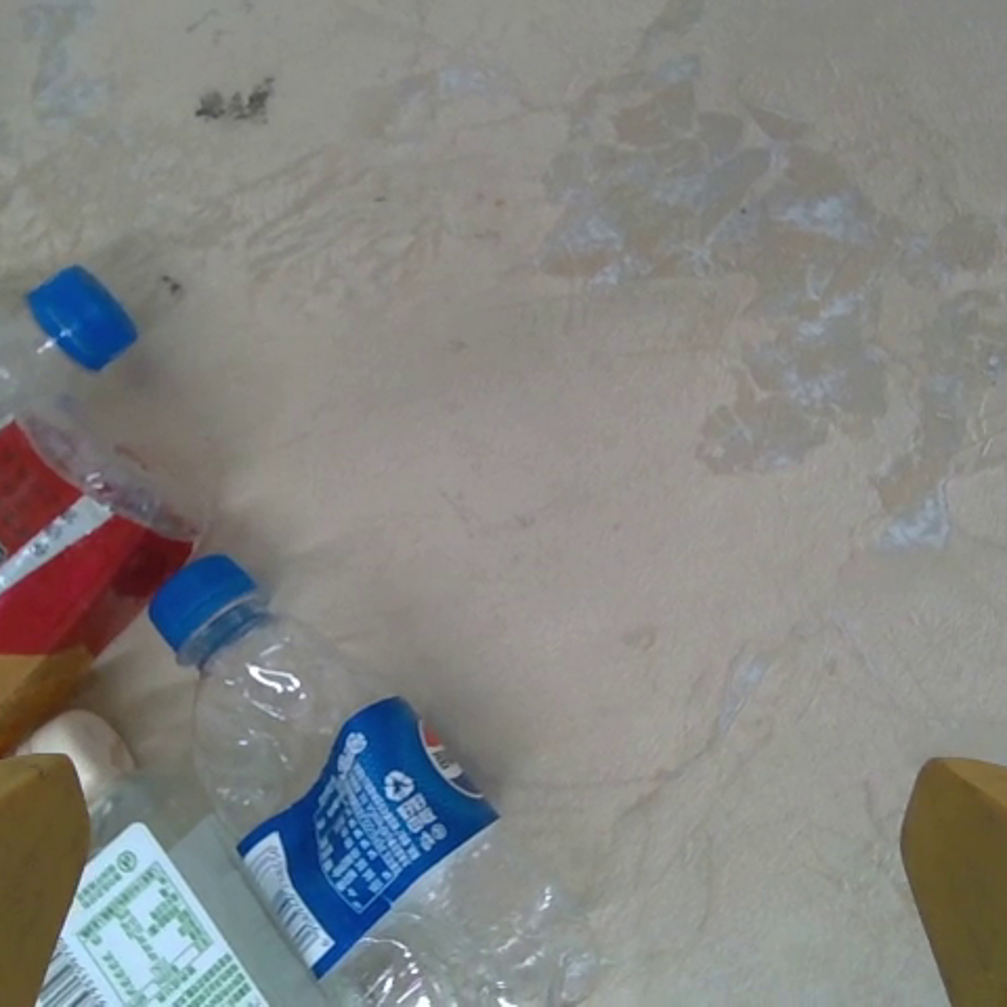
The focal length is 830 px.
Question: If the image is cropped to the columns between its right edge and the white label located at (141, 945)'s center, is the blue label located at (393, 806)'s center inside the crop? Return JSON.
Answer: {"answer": "yes"}

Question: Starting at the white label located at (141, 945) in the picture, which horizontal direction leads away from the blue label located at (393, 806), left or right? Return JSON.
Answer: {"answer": "left"}

